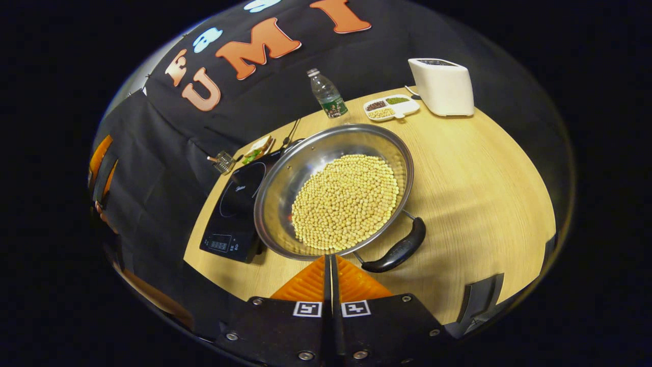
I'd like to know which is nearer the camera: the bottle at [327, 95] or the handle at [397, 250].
The handle.

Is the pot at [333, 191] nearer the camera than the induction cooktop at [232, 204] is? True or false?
True.

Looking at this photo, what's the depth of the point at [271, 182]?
29.4 cm.

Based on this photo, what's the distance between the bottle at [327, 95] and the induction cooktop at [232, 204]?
37.8 cm.

